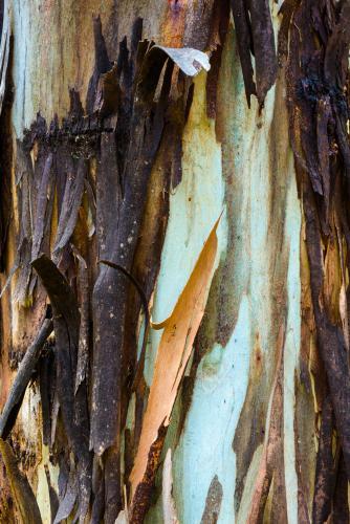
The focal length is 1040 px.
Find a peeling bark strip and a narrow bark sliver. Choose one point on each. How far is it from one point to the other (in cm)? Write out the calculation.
Peeling bark strip: pixel (129, 234), depth: about 107.1 cm
Narrow bark sliver: pixel (170, 373), depth: about 106.7 cm
Difference in the image plane: about 14.9 cm
Depth difference = 107.1 - 106.7 = 0.4 cm
Distance = sqrt(difference in the image plane^2 + depth difference^2) = sqrt(14.9^2 + 0.4^2) = 14.9 cm
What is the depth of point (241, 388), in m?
1.083
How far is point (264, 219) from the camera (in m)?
1.097
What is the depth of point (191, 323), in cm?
106.8
